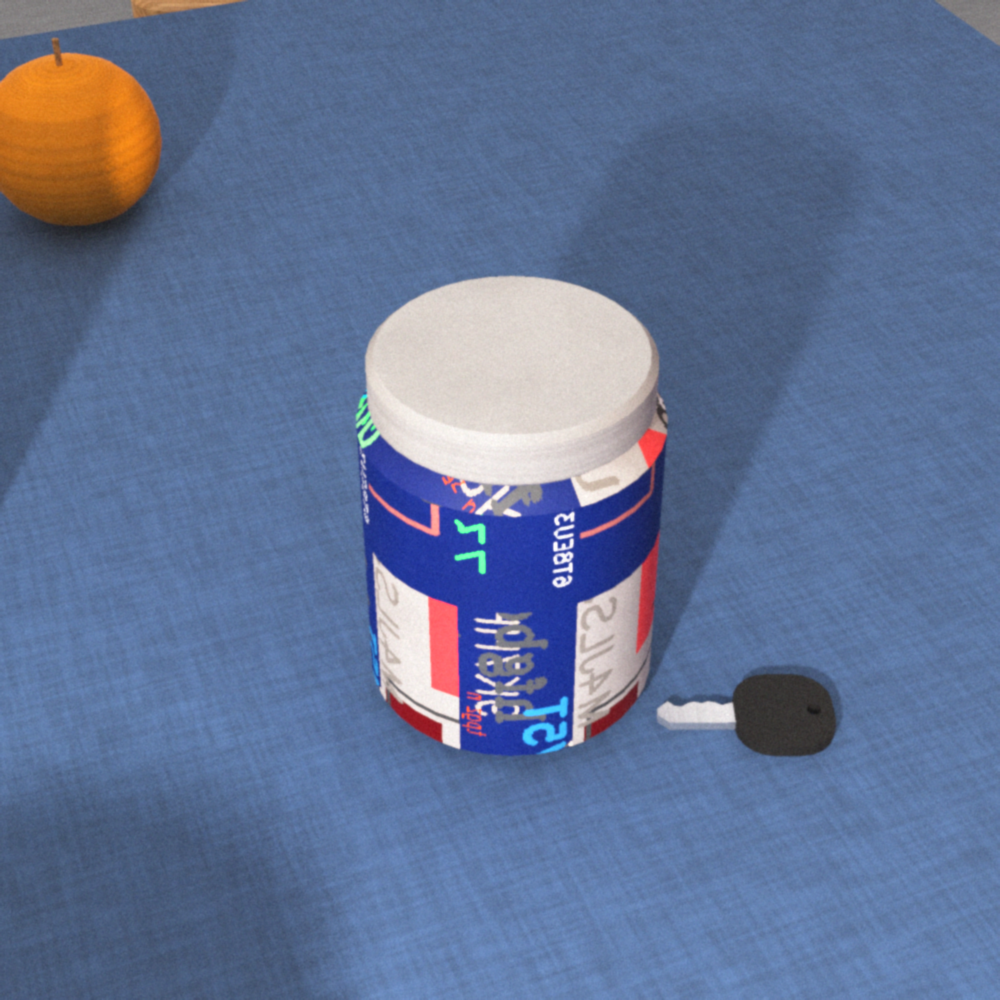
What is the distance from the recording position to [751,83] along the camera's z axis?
2.550 feet

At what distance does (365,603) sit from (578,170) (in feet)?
0.887

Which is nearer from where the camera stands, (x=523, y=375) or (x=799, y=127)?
(x=523, y=375)

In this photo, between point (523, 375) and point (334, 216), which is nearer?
point (523, 375)

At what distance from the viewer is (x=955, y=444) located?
0.574 meters

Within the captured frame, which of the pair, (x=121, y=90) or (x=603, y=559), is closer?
(x=603, y=559)

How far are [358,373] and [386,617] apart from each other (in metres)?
0.171

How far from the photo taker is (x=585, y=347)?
1.399ft

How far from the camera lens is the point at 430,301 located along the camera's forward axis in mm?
442

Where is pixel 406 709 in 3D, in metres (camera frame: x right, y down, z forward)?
(-0.025, 0.056, 0.466)

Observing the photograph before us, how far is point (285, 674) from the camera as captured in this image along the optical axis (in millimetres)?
492

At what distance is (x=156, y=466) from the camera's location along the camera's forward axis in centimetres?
56.5

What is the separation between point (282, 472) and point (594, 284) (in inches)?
6.05

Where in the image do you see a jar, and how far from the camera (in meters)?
(511, 512), 0.408 meters

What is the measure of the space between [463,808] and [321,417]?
177 millimetres

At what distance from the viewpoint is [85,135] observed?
64.1 cm

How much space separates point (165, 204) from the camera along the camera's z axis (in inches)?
27.36

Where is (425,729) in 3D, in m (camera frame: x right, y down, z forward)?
(-0.020, 0.061, 0.465)
